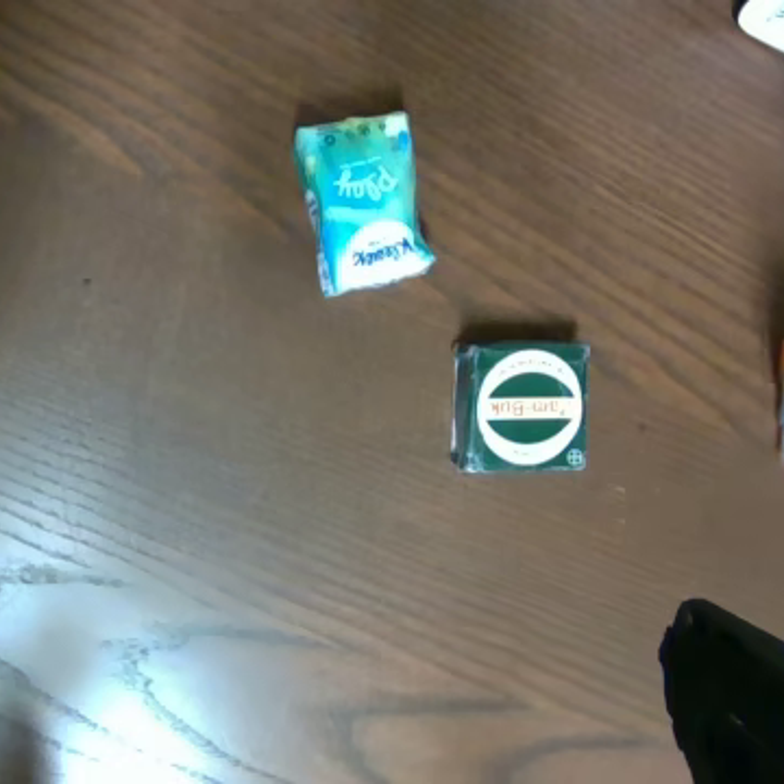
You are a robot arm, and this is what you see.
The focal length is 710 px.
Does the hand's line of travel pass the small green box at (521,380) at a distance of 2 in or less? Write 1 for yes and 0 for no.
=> 0
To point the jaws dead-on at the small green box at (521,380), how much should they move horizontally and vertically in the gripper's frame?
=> Move 10.0 cm right and 7.3 cm down.
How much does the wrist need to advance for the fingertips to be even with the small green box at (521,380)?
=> That'd be 24.0 cm.
